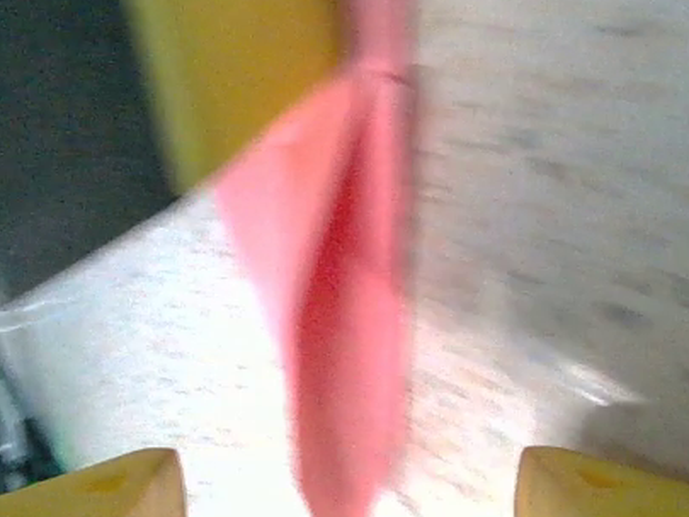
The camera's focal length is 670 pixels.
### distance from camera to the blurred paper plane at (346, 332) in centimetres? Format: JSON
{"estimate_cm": 12.7}

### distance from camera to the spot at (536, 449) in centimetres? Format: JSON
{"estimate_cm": 8.9}

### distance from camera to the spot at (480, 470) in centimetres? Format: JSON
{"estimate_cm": 11.2}

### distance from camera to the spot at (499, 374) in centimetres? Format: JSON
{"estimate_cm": 10.3}

